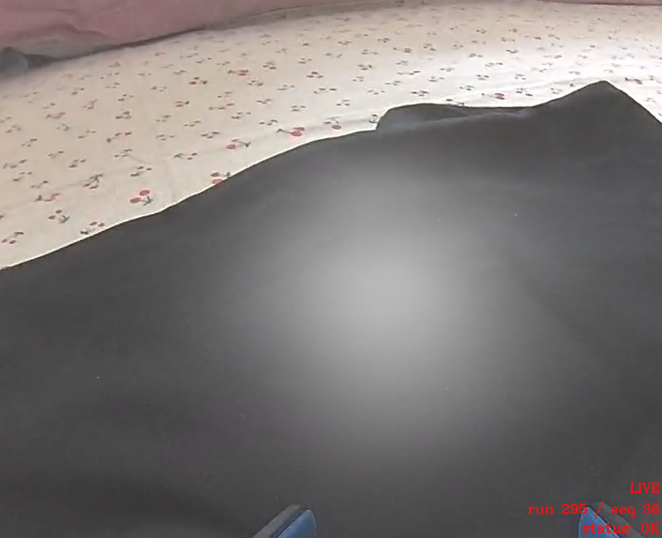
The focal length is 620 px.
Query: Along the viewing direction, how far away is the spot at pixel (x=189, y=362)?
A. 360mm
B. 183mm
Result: B.
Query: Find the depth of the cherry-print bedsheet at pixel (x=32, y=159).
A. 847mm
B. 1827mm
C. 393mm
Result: C.
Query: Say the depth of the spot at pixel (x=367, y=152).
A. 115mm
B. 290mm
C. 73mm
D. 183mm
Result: B.
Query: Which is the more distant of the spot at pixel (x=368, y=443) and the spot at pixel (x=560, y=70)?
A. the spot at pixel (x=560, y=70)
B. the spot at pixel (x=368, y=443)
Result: A.
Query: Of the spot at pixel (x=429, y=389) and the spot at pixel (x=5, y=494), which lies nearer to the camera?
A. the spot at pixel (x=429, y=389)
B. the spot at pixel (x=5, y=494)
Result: B.
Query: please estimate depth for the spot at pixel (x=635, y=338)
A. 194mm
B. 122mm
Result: A.
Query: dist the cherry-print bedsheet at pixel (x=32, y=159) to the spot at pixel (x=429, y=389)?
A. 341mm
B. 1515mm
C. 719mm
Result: A.
